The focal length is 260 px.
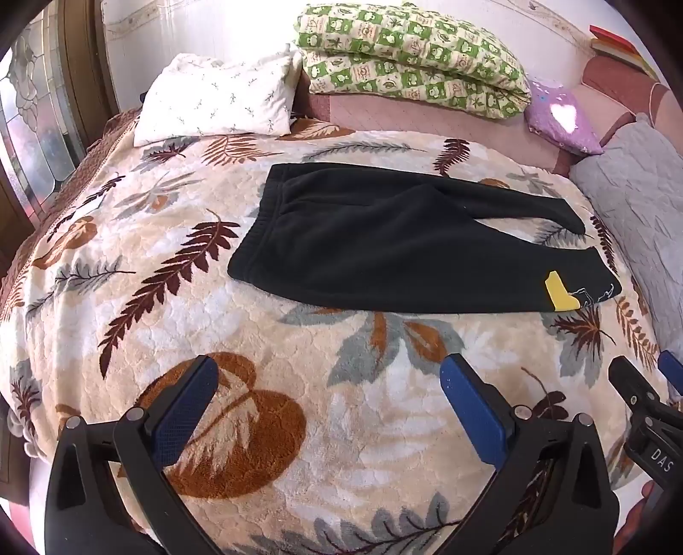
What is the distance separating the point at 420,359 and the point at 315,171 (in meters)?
0.26

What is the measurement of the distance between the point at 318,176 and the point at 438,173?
8.55 inches

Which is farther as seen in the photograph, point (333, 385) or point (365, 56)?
point (365, 56)

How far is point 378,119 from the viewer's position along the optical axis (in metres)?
0.51

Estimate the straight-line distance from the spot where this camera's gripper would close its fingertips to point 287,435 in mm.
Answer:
78

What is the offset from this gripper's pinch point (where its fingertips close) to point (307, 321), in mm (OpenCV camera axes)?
(-18, 0, 86)

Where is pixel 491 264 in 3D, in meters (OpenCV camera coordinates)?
(0.183, -0.017, 0.253)

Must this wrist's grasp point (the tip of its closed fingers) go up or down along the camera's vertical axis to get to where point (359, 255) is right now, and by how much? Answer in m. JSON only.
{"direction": "up", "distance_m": 0.058}

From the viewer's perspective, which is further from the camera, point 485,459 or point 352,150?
point 352,150

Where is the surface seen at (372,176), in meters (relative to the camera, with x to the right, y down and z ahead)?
(0.059, -0.137, 0.329)

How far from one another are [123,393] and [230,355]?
0.10 metres

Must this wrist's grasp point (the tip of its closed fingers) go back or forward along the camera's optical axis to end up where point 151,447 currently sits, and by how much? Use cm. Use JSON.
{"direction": "back", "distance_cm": 7.7}

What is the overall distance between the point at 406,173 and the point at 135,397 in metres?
0.41

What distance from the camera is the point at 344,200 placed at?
308mm

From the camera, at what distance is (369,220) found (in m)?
0.28

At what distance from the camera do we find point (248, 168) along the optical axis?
0.39 m

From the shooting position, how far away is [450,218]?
0.29m

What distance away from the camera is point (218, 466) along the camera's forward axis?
13.2 cm

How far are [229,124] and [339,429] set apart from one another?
54.0 cm

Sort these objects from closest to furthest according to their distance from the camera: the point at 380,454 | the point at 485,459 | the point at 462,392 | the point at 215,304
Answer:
the point at 485,459
the point at 462,392
the point at 380,454
the point at 215,304

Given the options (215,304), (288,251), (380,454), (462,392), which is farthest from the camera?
(288,251)

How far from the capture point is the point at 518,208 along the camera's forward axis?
1.076ft

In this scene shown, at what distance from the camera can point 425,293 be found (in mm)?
230

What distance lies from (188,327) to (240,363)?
2.40 inches

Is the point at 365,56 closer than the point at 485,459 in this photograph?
No

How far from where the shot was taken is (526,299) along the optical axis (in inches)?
8.90

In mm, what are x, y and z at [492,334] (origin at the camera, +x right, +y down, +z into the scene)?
(153, 51, 208)
